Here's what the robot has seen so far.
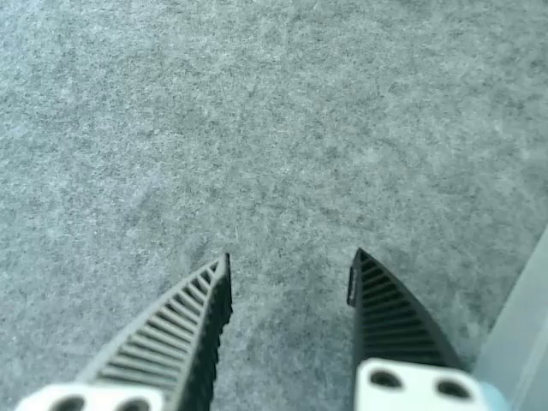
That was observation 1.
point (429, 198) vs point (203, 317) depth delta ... 3 in.
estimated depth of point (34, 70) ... 8 in.
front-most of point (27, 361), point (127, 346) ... Point (127, 346).
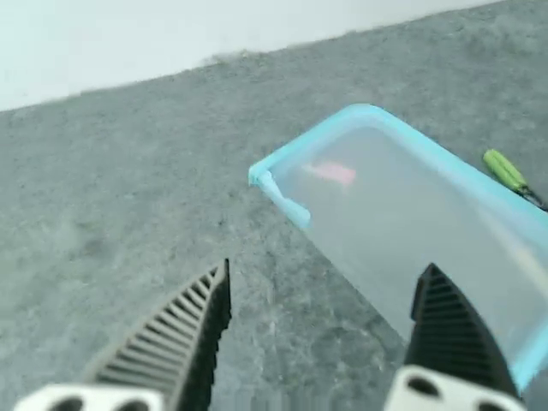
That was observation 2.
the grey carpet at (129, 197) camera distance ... 11 in.
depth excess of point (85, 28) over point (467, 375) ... 10 in.
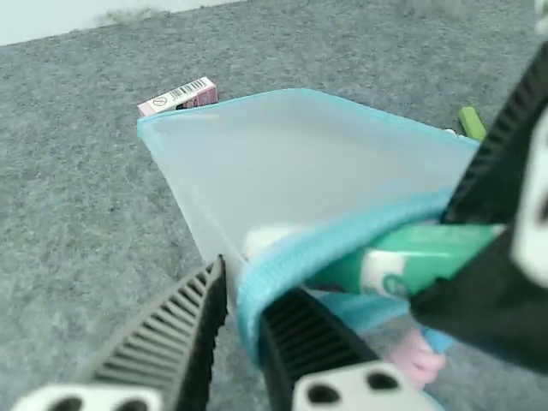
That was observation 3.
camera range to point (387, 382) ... 3 in.
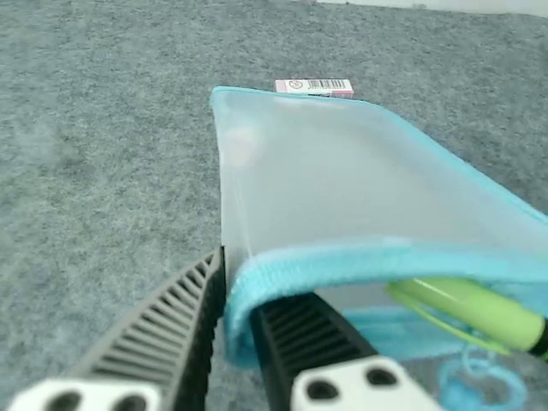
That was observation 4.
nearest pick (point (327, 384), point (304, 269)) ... Point (327, 384).
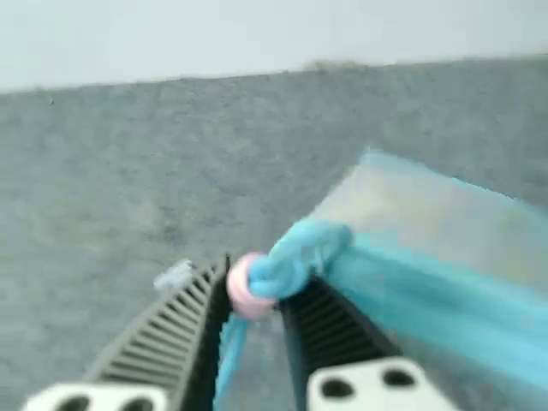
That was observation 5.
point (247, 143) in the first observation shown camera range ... 8 in.
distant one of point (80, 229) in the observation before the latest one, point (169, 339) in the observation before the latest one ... Point (80, 229) in the observation before the latest one.
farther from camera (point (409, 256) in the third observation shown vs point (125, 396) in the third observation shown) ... Point (409, 256) in the third observation shown.
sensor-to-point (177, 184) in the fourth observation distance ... 9 in.
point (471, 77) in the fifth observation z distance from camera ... 15 in.
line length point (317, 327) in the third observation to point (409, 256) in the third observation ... 1 in.
